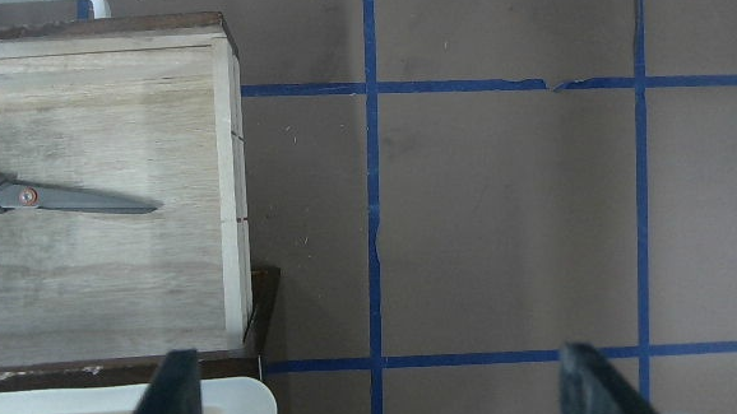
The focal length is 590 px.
### The gripper must shift which way to line up with the drawer at (112,271), left or right?
Left.

### Given the gripper's current pointing direction, how far ahead of the fingertips is the drawer at (112,271)? A rough figure will do.
Roughly 21 centimeters.

### Moving forward 10 centimeters along where it's aimed, does the hand stay short of the scissors at (36,198)?
Yes.

### Find the left/right offset of the scissors at (36,198) relative to the tips of the gripper. A rough figure will do.
Left by 20 centimeters.

